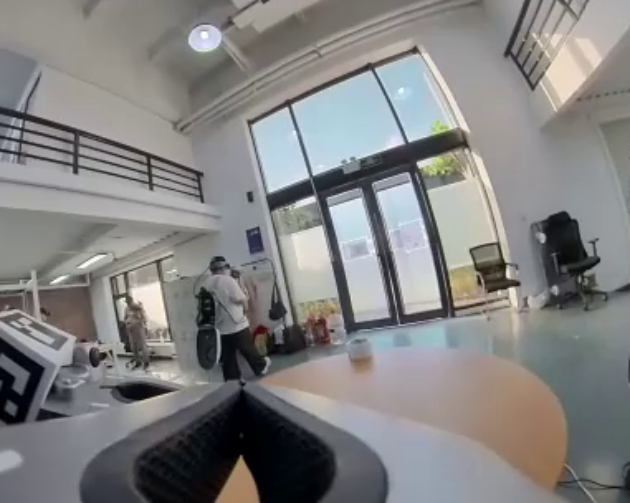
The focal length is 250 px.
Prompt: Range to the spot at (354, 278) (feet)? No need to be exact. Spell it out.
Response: Thirteen feet

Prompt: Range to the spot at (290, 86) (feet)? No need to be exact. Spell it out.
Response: Twelve feet

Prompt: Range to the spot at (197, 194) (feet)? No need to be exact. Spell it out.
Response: Thirteen feet

